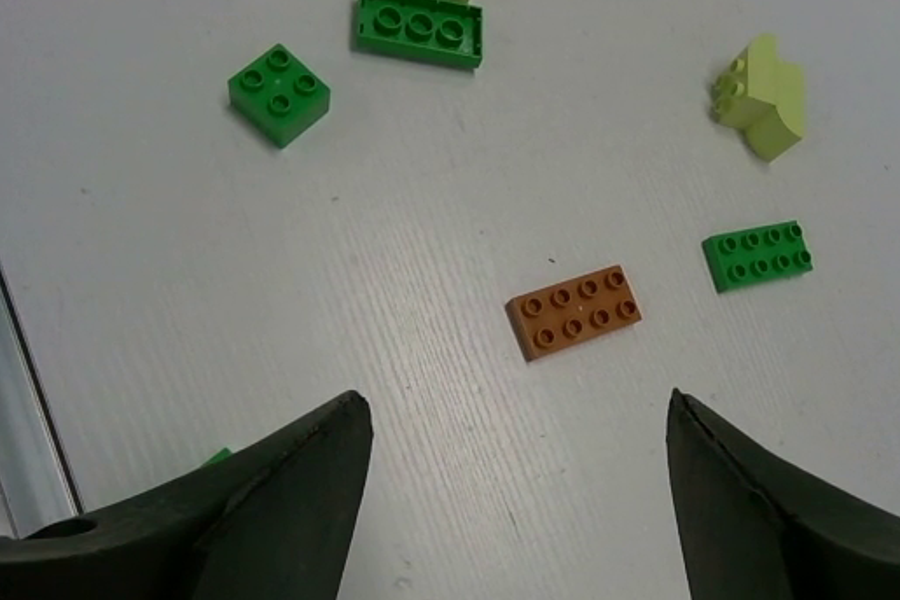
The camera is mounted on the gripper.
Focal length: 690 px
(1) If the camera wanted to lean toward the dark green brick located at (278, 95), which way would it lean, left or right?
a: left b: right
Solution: a
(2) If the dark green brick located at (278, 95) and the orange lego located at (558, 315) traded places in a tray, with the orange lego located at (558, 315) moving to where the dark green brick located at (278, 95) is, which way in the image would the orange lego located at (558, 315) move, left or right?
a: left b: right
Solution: a
